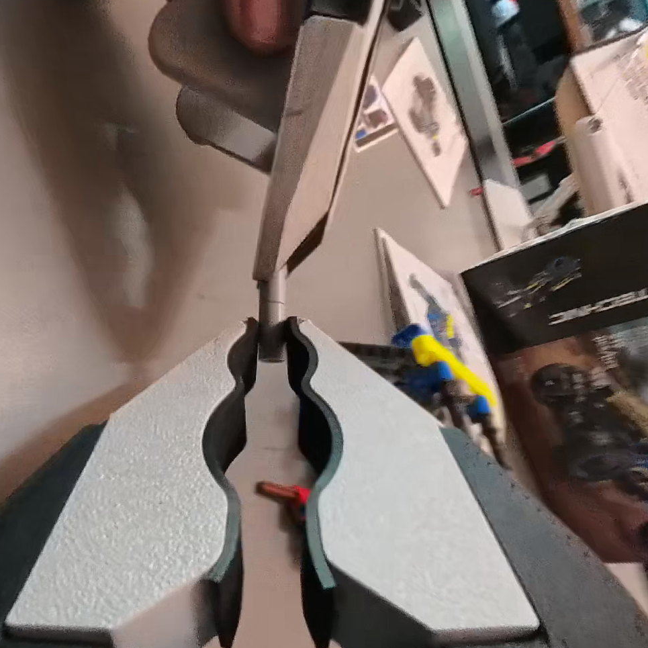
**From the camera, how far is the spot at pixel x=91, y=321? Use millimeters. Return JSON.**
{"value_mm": 157}

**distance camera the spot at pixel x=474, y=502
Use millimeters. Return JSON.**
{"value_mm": 80}

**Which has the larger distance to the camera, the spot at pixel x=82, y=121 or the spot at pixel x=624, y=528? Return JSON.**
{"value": "spot at pixel x=624, y=528"}

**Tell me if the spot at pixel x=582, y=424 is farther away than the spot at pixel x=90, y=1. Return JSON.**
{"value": true}

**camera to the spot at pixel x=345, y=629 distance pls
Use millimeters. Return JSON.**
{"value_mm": 70}

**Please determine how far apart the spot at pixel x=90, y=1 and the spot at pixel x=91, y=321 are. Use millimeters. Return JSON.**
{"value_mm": 123}

